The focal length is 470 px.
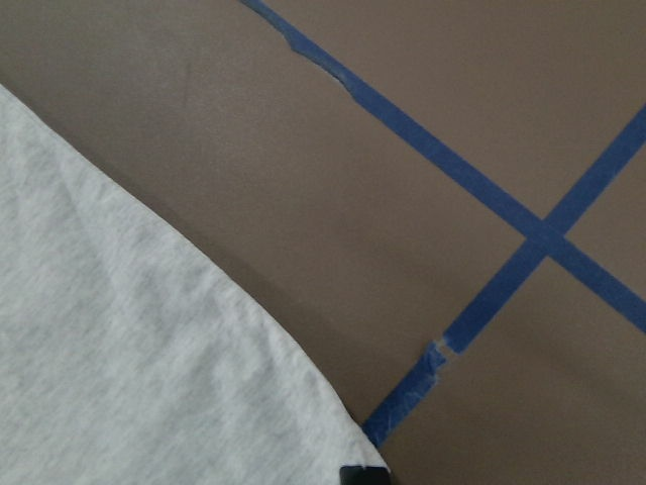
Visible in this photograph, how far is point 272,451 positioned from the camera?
0.179 m

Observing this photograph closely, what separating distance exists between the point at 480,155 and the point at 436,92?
3.6cm

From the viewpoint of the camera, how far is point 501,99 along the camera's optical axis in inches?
8.14

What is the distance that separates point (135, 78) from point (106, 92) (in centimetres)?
1.6

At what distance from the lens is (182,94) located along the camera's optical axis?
8.89 inches

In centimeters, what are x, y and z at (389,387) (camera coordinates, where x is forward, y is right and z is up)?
(18.3, 2.5, -5.7)

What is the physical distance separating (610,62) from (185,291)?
21.1cm

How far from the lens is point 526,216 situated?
193mm

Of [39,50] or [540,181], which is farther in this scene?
[39,50]

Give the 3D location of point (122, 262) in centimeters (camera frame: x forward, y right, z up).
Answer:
(20.4, -8.8, -0.9)

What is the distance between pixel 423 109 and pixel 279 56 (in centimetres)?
7.4

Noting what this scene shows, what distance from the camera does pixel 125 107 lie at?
0.228 metres

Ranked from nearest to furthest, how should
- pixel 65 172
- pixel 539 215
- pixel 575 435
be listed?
pixel 575 435
pixel 539 215
pixel 65 172

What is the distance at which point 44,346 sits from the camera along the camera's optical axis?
0.198 metres

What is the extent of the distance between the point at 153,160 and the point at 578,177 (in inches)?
7.41

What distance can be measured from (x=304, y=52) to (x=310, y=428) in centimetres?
16.8

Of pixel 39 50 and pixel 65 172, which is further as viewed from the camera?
pixel 39 50

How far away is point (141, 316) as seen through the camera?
7.75 inches

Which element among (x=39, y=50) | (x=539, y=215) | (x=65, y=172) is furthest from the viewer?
(x=39, y=50)

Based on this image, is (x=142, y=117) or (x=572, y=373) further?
(x=142, y=117)

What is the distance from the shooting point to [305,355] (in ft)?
0.607

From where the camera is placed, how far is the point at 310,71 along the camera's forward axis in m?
0.221

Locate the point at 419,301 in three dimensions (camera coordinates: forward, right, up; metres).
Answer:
(0.190, 0.039, -0.025)
